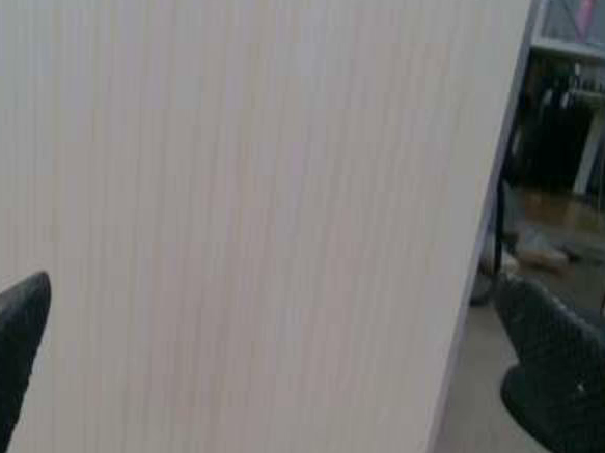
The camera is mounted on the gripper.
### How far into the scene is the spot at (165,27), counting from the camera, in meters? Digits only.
0.55

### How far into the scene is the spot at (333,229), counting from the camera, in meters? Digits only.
0.62

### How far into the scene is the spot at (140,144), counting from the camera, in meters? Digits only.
0.58

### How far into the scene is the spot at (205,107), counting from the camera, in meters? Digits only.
0.57

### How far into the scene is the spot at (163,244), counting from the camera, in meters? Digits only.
0.62

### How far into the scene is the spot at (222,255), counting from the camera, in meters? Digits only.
0.62

